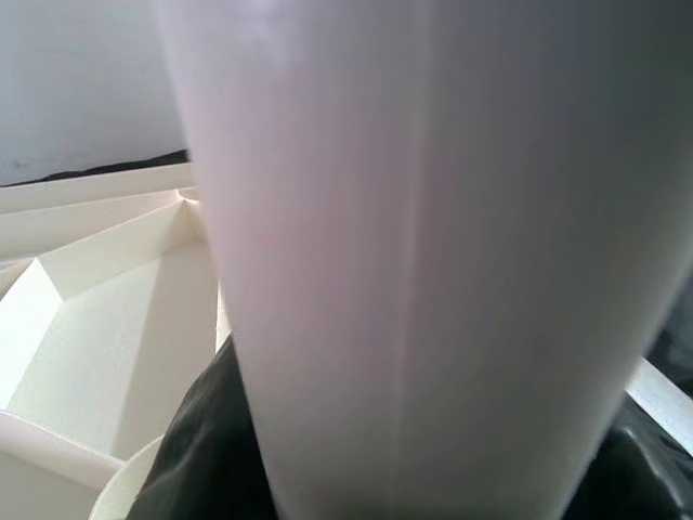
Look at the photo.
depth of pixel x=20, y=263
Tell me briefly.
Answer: The camera is separated from pixel x=20, y=263 by 25.1 cm.
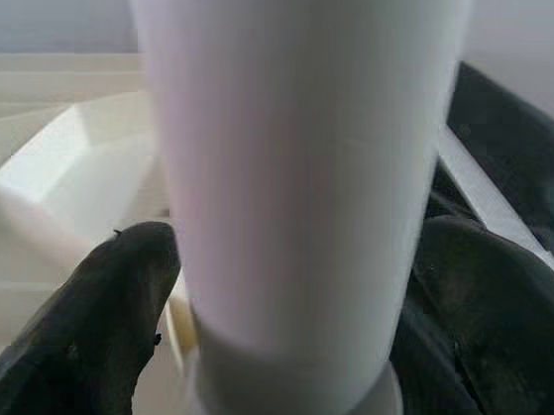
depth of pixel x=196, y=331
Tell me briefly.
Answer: The camera is separated from pixel x=196, y=331 by 7.2 cm.
